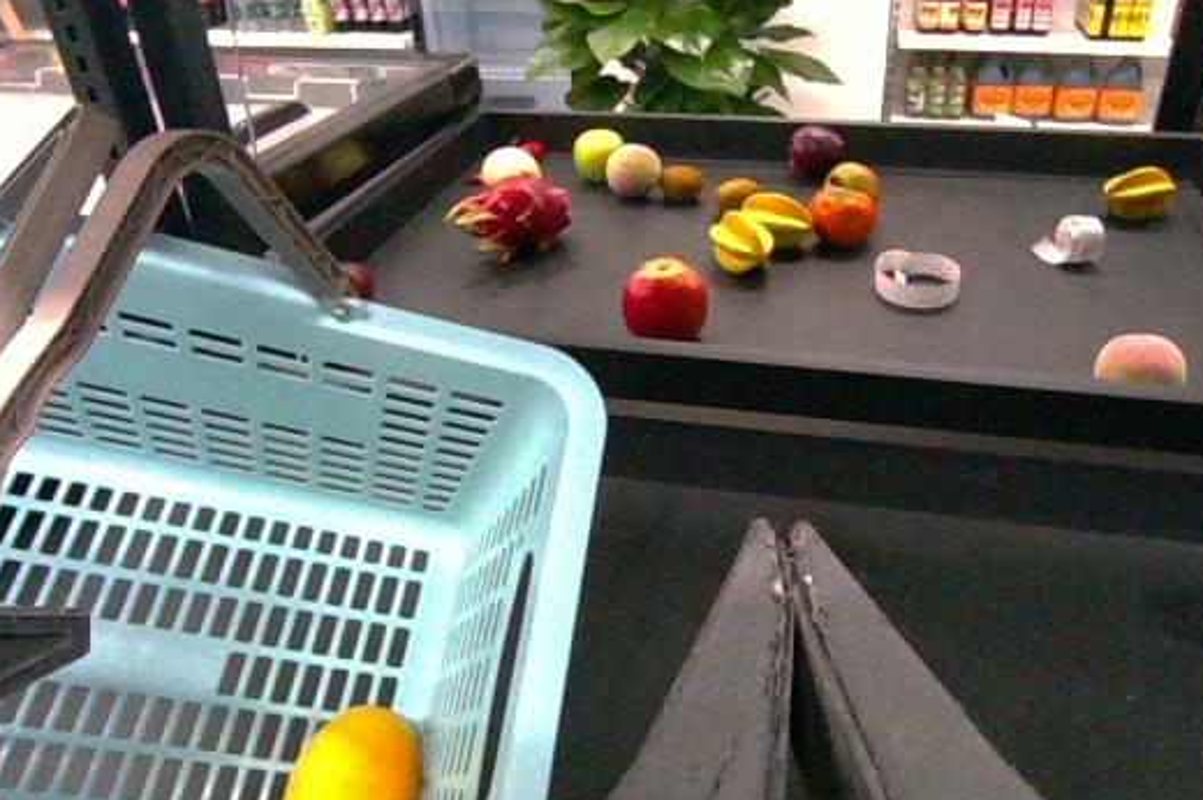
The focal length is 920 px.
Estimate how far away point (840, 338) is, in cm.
101.8
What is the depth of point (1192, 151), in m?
1.390
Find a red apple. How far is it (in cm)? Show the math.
Location: (665, 301)
Opposite edges: (623, 298), (706, 298)
Size in pixels = 706 - 623 = 83 px
Actual size ≈ 9.0 cm
Distance from the camera = focal length · actual size / size in pixels = 920 · 9.0 / 83 = 99.8 cm
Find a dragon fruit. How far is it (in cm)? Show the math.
Location: (521, 216)
Opposite edges: (467, 231), (567, 202)
Size in pixels = √((567 - 467)² + (231 - 202)²) = 104 px
Actual size ≈ 13.6 cm
Distance from the camera = focal length · actual size / size in pixels = 920 · 13.6 / 104 = 120.3 cm
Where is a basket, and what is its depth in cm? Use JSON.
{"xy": [308, 512], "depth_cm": 54.4}
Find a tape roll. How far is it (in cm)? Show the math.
Location: (921, 280)
Opposite edges: (876, 275), (958, 286)
Size in pixels = √((958 - 876)² + (286 - 275)²) = 83 px
Actual size ≈ 9.7 cm
Distance from the camera = focal length · actual size / size in pixels = 920 · 9.7 / 83 = 107.5 cm
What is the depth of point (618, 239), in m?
1.249
